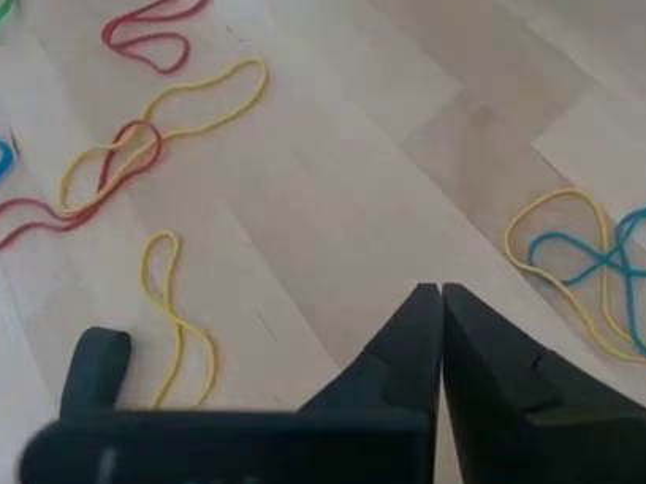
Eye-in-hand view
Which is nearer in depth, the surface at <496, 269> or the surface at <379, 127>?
It's the surface at <496, 269>.
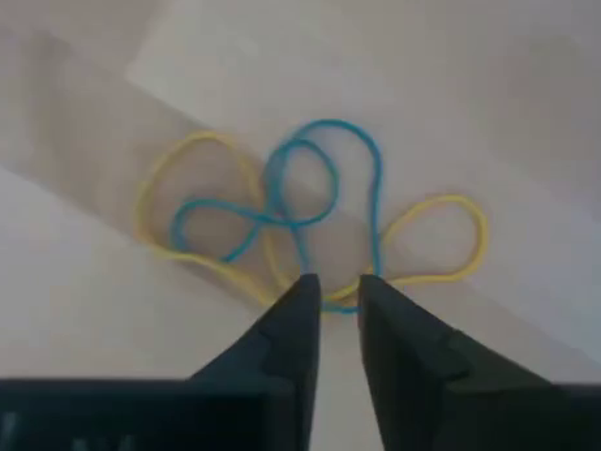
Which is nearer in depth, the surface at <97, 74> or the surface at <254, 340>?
It's the surface at <254, 340>.
